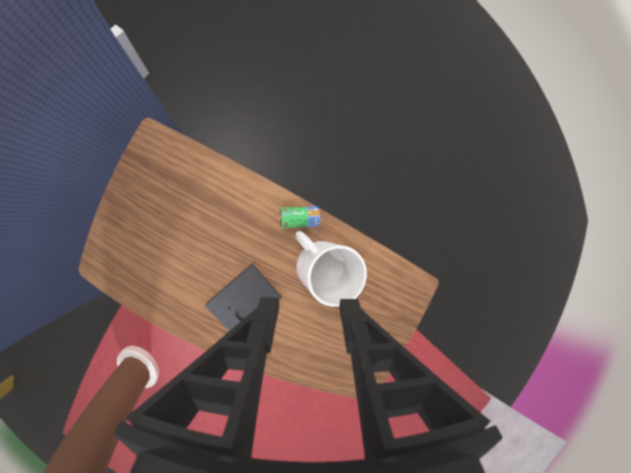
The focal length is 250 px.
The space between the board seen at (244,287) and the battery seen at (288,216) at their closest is 76 millimeters.
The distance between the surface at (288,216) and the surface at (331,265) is 121 millimeters.
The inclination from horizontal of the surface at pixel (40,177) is 90 deg.
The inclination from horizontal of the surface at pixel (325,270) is 0 deg.
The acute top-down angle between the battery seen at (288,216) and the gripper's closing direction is 4 deg.
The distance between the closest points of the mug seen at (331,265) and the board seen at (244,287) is 43 millimeters.
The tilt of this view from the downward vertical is 15 deg.
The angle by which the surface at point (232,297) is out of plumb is 90 deg.
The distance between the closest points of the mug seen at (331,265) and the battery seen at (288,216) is 13 millimeters.
